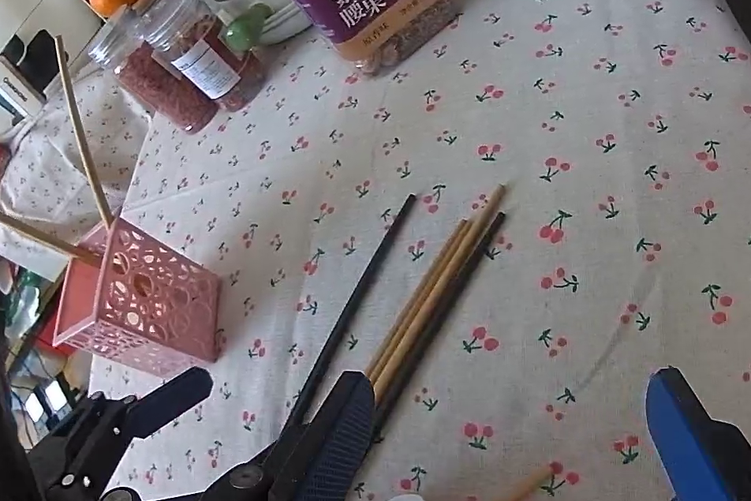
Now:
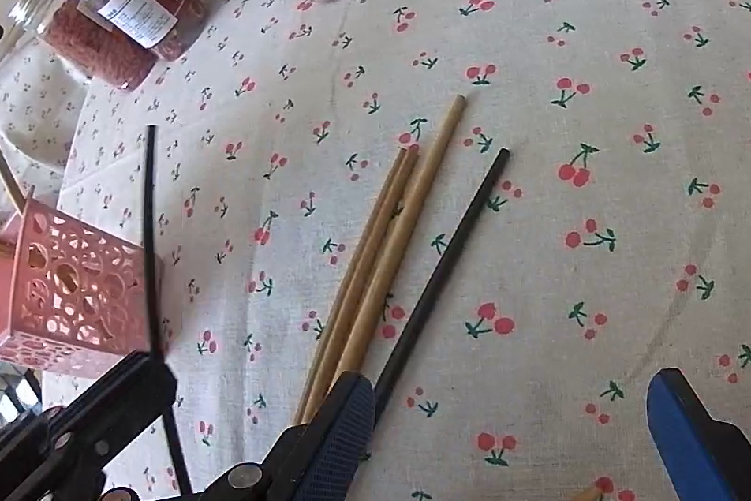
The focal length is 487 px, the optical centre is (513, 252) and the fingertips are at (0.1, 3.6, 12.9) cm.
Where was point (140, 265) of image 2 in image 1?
[203, 282]
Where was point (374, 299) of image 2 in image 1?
[394, 320]
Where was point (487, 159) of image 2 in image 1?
[488, 219]
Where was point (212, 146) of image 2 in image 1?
[270, 191]
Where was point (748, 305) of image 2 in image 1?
[675, 336]
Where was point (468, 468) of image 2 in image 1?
[455, 450]
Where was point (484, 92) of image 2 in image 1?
[490, 167]
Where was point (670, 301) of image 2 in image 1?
[615, 331]
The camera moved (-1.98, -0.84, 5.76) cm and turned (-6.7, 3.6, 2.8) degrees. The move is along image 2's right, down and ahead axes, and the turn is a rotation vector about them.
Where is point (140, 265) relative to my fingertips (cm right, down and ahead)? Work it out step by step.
Same point in image 1: (203, 282)
Lens distortion: too large to triangulate
Depth ~ 21.7 cm
Right of the camera ~ -21.2 cm
Down from the camera ~ 0.7 cm
From the fingertips = (right, down, depth) - fingertips = (-21.2, 0.7, 21.7) - (0.1, 3.6, 12.9) = (-21.3, -2.9, 8.8) cm
Between the fingers? no
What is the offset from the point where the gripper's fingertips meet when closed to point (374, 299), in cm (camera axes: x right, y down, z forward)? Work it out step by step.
Same point in image 1: (394, 320)
Lens distortion: small
Without the rotation = (394, 320) rotated by (6.7, -3.6, -2.8) degrees = (365, 270)
Parallax in y = 270 - 299 = -29 px
Pixels from centre = 270 - 252 = 18 px
Depth = (focal length * move down - pixels from centre * move ahead) / parallax = (487 * (-0.84) - 18 * 5.76) / (-29) = (-409.08 - 103.68) / (-29) = -512.76 / (-29) = 17.7 cm
Right of the camera ~ -5.2 cm
Down from the camera ~ 1.8 cm
From the fingertips = (right, down, depth) - fingertips = (-5.2, 1.8, 17.7) - (0.1, 3.6, 12.9) = (-5.3, -1.8, 4.8) cm
Between the fingers? no
